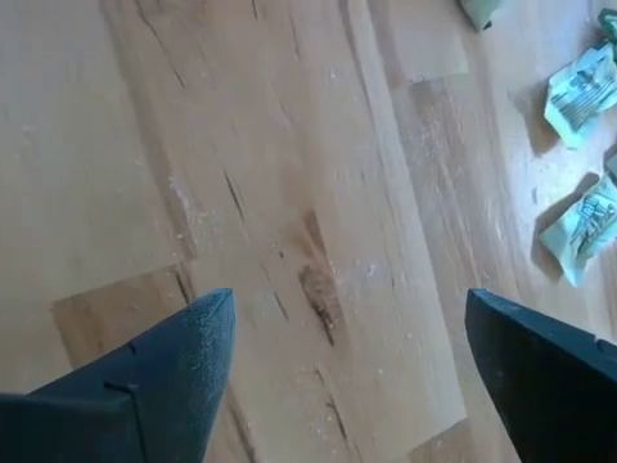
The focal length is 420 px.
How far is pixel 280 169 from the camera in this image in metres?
0.148

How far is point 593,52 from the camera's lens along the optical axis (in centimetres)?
20.8

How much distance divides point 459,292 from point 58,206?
152 millimetres

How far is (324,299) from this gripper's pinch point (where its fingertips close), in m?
0.046

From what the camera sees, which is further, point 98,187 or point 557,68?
point 557,68

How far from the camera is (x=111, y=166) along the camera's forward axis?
0.416 feet

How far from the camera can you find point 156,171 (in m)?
0.132

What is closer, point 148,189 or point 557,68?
point 148,189

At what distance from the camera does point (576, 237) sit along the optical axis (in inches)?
7.83

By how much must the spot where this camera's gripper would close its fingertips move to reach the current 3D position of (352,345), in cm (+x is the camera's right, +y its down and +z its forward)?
(0.4, 2.4, 4.9)

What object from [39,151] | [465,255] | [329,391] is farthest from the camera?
[465,255]

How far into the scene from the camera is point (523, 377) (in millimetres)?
81

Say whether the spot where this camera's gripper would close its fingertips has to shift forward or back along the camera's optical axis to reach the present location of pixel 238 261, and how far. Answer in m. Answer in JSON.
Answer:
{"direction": "forward", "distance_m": 0.033}

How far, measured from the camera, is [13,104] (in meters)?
0.117

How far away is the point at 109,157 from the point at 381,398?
0.130 metres

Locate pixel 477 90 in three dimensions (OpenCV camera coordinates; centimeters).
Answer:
(7.4, -6.2, 18.2)

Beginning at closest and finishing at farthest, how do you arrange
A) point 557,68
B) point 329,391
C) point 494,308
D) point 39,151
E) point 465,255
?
point 494,308
point 39,151
point 329,391
point 465,255
point 557,68

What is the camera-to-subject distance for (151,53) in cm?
13.1

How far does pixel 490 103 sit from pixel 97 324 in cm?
17.8

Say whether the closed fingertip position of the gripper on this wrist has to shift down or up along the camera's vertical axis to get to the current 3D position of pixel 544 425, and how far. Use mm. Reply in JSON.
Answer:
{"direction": "down", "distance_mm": 17}

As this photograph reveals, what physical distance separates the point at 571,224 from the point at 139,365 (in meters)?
0.203

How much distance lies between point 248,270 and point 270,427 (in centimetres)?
5.6

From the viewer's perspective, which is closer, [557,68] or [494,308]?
[494,308]

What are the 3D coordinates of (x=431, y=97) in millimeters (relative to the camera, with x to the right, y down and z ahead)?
(51, -56, 172)

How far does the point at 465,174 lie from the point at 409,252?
44 mm

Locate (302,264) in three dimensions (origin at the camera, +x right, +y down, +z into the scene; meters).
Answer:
(-0.002, 0.012, 0.151)

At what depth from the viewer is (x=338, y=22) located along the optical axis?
0.513 feet
